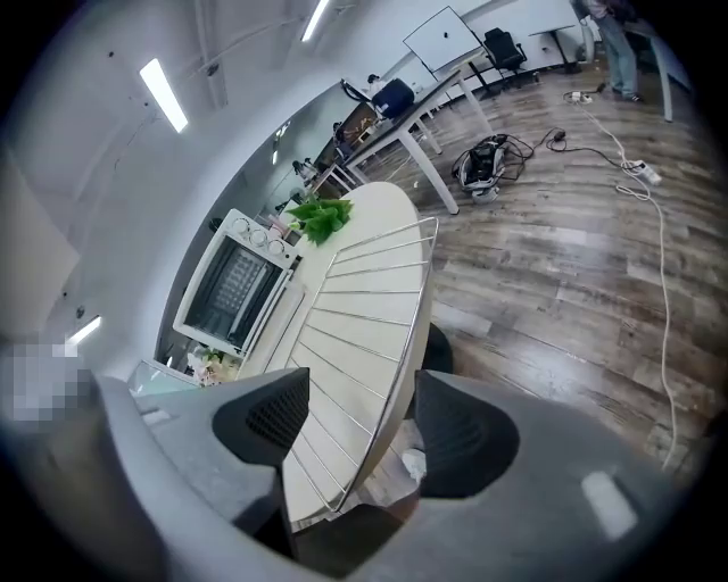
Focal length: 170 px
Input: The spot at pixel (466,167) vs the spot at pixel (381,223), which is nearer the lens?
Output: The spot at pixel (381,223)
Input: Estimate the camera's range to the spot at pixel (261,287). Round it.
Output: 53 centimetres
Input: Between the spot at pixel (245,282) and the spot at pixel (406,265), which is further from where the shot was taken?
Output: The spot at pixel (245,282)
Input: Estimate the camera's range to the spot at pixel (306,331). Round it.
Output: 28 centimetres
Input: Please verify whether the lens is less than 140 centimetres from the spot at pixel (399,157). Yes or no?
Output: No
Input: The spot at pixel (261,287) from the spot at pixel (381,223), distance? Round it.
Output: 47 centimetres
